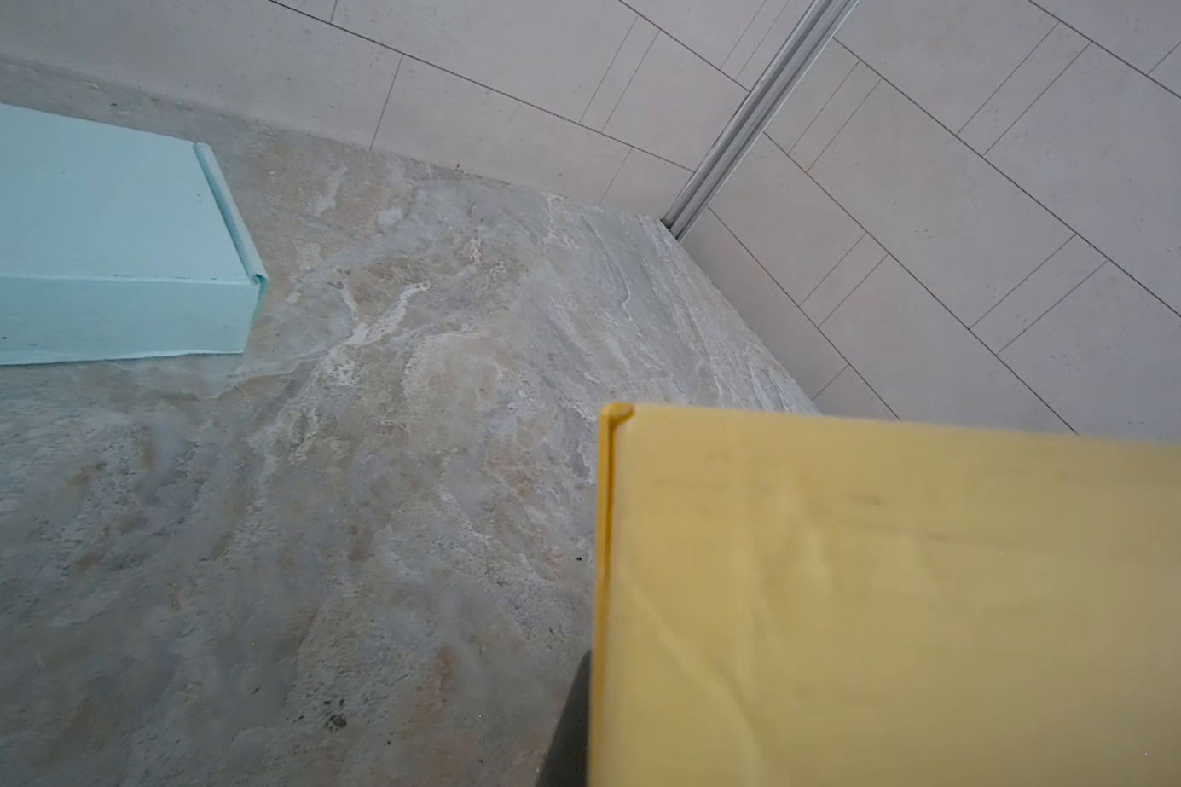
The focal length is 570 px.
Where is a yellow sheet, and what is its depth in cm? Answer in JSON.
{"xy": [919, 623], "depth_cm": 5.6}
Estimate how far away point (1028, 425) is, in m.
0.620
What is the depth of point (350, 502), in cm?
26.6
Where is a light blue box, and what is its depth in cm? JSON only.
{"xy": [37, 236], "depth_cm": 22.0}
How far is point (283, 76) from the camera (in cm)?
44.2
